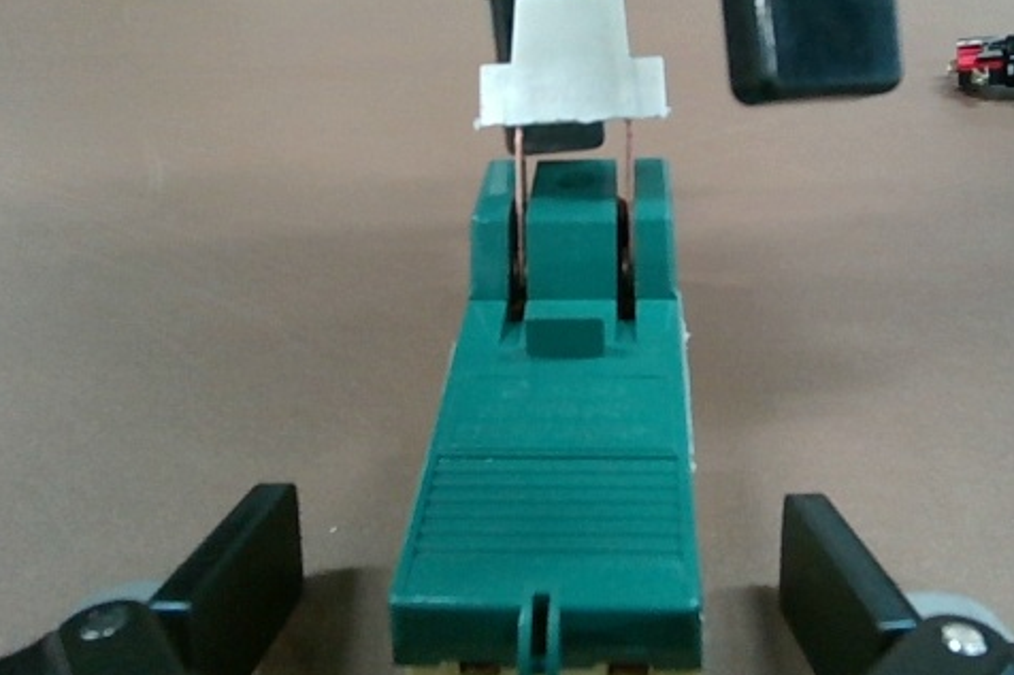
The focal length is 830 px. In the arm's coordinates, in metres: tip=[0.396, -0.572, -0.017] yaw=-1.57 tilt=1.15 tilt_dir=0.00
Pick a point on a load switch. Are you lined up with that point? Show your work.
Load switch: pixel (550, 490)
Going straight down, the gripper lands at: (547, 534)
Error right in the picture: about 0.004 m
Error up in the picture: about -0.023 m (measured parallel to the ground, though from here the point appears above the landing spot)
Picture right, in the arm's axes = (cos(yaw), sin(yaw)) = (cos(-1.57), sin(-1.57)) = (0.001, -1.000)
Picture up, in the arm's axes = (-sin(yaw), cos(yaw)) = (1.000, 0.001)
Move = error right * picture right + error up * picture up = 0.004 * (0.001, -1.000) + (-0.023) * (1.000, 0.001) = (-0.023, -0.004) m
Target = tip + move = (0.396, -0.572) + (-0.023, -0.004) = (0.373, -0.576) m
Distance to move = sqrt((-0.023)^2 + (-0.004)^2) = 0.023 m
Lined up (within 0.02 m)? 0.023 >= 0.02, so no
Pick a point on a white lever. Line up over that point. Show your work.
White lever: pixel (571, 79)
Going straight down, the gripper lands at: (547, 534)
Error right in the picture: about 0.008 m
Error up in the picture: about 0.056 m
Picture right, in the arm's axes = (cos(yaw), sin(yaw)) = (cos(-1.57), sin(-1.57)) = (0.001, -1.000)
Picture up, in the arm's axes = (-sin(yaw), cos(yaw)) = (1.000, 0.001)
Move = error right * picture right + error up * picture up = 0.008 * (0.001, -1.000) + 0.056 * (1.000, 0.001) = (0.056, -0.008) m
Target = tip + move = (0.396, -0.572) + (0.056, -0.008) = (0.452, -0.580) m
Distance to move = sqrt(0.056^2 + (-0.008)^2) = 0.057 m
Lined up to begin with (within 0.02 m)? 0.057 >= 0.02, so no
